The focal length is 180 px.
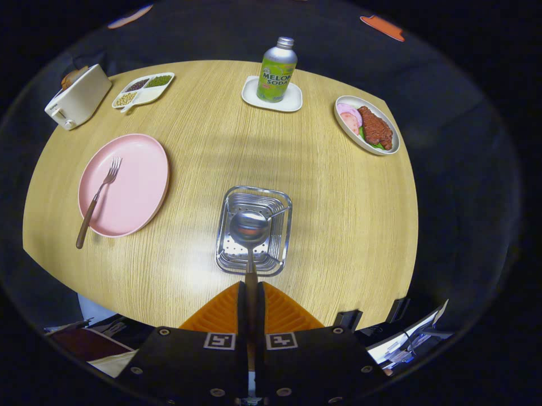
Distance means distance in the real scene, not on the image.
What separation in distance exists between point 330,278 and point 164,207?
31.2cm

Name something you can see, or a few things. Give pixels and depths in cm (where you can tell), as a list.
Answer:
- white toaster [78,97]
- spoon [249,228]
- wire cutlery holder [227,215]
- soda bottle [276,70]
- pink plate [140,186]: 25.2 cm
- fork [97,197]: 20.7 cm

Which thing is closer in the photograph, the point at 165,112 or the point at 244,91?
the point at 165,112

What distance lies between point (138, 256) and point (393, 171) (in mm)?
572

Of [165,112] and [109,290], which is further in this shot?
[165,112]

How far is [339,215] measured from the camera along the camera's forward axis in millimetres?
319

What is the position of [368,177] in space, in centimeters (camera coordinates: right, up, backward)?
(21.2, 6.3, -35.6)

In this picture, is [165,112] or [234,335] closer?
[234,335]

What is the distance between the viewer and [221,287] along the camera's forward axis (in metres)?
0.250

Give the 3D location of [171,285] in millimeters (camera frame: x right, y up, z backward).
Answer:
(-154, -148, -233)

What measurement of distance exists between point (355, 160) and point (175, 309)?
0.471 meters

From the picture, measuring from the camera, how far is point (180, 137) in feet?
0.958

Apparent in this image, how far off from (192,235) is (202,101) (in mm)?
318

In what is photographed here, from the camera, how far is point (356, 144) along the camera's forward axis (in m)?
0.370

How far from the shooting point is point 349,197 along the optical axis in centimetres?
33.3

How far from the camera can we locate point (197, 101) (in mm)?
318

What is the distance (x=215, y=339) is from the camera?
5.5 cm

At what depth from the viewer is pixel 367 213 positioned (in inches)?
13.13
